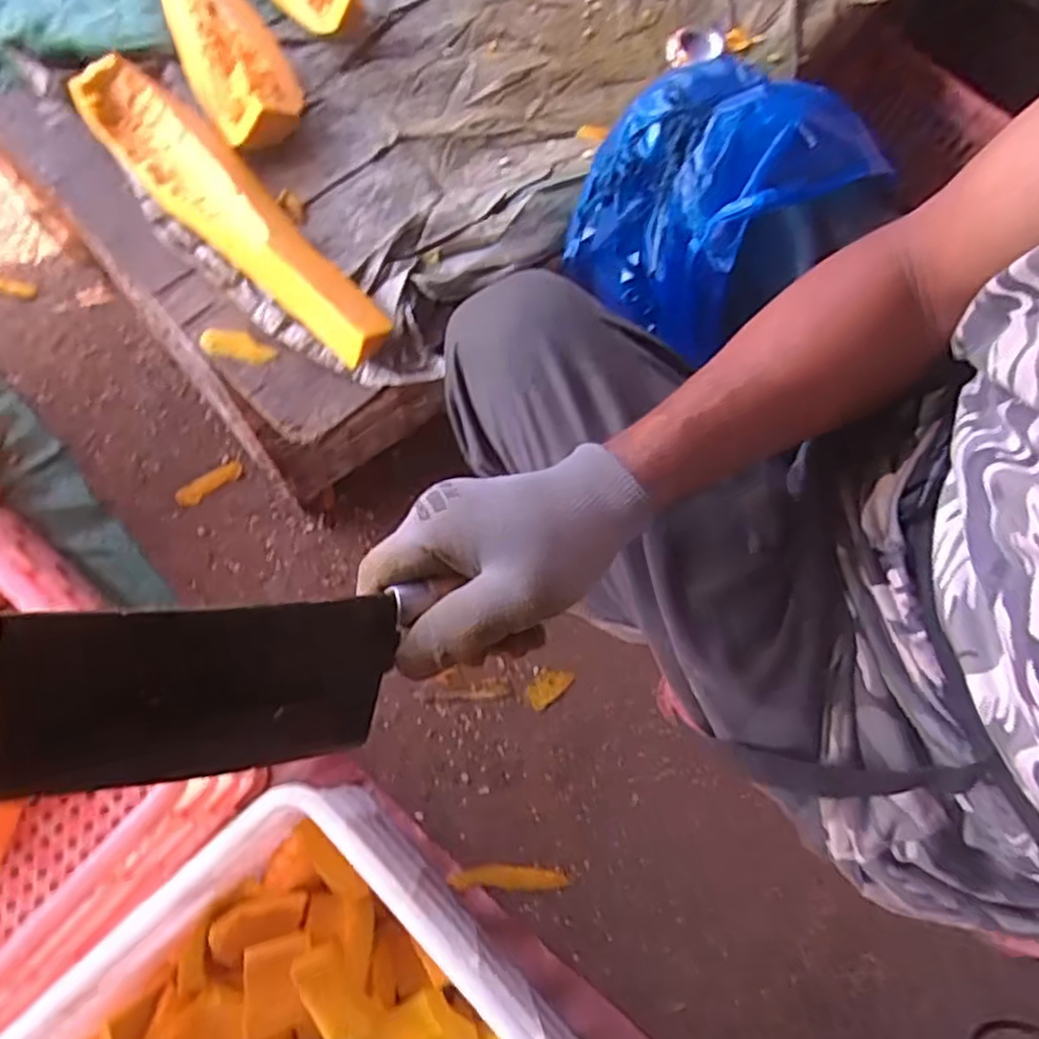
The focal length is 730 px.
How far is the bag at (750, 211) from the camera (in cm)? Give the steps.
Edge pixels: (588, 291), (839, 97)
Physical size ~ 25.0 cm
Size in the image = sqrt((839 - 588)**2 + (291 - 97)**2) = 317 px
Depth = focal length * physical size / size in the image = 730 * 25.0 / 317 = 57.6 cm
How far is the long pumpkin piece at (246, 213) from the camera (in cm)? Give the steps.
Edge pixels: (85, 68), (371, 354)
Physical size ~ 34.2 cm
Size in the image = sqrt((371 - 85)**2 + (354 - 68)**2) = 404 px
Depth = focal length * physical size / size in the image = 730 * 34.2 / 404 = 61.8 cm
